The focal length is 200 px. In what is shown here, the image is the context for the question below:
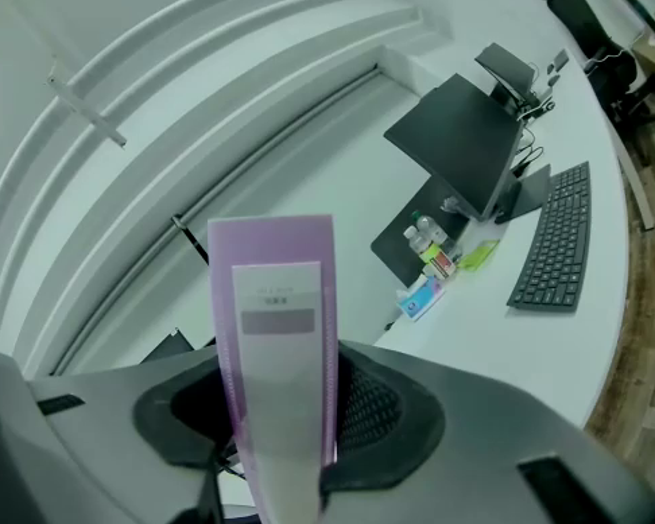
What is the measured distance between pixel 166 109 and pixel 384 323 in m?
1.43

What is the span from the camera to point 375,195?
1.01m

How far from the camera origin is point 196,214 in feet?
2.97

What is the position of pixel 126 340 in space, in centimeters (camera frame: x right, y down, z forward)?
(-111.3, 49.1, 79.2)

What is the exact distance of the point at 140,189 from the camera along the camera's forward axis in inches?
28.32

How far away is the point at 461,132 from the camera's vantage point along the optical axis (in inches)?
18.39

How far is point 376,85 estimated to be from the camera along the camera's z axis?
1.12 metres

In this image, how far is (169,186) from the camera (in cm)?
70.6

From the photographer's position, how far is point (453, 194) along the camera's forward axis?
1.452 ft

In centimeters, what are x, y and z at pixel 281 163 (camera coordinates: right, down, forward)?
(-23.8, -52.4, 98.2)

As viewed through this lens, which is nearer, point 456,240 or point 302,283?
point 302,283

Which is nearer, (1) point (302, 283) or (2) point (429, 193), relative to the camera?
(1) point (302, 283)

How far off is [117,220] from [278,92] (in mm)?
1069

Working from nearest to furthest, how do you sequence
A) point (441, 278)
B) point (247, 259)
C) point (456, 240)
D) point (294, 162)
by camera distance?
point (247, 259), point (441, 278), point (456, 240), point (294, 162)

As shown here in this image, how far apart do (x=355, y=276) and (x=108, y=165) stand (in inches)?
50.26

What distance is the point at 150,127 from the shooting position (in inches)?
22.83

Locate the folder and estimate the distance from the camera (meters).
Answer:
(274,290), 0.073 meters

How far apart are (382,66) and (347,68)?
1.296ft
